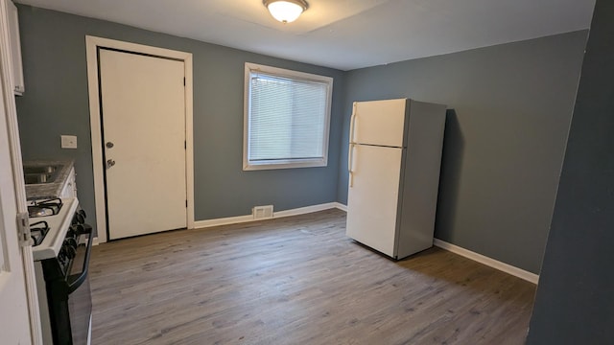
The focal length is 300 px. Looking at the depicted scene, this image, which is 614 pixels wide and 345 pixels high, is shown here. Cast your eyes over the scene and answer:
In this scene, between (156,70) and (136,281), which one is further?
(156,70)

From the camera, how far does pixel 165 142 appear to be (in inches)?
134

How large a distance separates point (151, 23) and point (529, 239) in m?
4.14

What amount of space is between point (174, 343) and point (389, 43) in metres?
3.18

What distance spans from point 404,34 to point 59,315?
3.09 metres

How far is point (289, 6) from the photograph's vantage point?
2.16m

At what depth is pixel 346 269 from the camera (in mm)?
2906

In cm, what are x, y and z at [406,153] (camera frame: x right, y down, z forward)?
(99, -19, 302)

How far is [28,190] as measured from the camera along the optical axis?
64.0 inches

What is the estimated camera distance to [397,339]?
198cm

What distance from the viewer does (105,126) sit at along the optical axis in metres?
3.06

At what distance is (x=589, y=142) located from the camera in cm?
56

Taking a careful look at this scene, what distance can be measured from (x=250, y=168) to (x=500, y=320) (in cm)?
306

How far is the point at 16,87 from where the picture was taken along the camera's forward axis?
2.32 meters

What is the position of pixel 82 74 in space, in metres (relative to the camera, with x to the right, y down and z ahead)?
(-2.14, -0.94, 2.88)

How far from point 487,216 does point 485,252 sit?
1.28 ft

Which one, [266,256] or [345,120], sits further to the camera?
[345,120]

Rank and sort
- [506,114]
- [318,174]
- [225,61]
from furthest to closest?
[318,174], [225,61], [506,114]

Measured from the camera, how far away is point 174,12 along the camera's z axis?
257 cm

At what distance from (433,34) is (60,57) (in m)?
3.41

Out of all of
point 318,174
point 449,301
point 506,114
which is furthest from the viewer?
point 318,174

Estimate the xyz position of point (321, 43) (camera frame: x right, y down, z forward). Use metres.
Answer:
(0.16, -1.40, 3.28)
